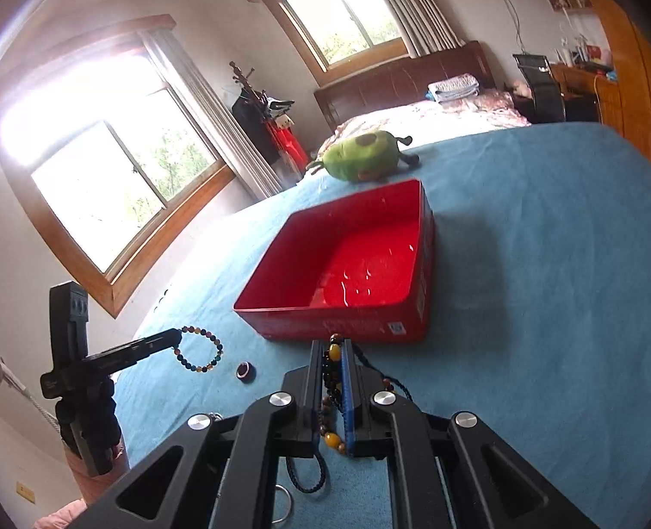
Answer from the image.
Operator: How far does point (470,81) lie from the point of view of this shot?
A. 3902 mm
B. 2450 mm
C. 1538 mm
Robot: C
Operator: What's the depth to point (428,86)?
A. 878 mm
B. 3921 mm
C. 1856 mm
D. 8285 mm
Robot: C
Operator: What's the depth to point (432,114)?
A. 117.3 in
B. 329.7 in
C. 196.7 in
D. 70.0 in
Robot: D
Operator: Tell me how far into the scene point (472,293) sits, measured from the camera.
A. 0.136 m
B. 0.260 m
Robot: B
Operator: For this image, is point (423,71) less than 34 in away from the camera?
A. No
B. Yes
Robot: A
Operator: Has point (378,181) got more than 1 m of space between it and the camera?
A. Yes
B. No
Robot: B
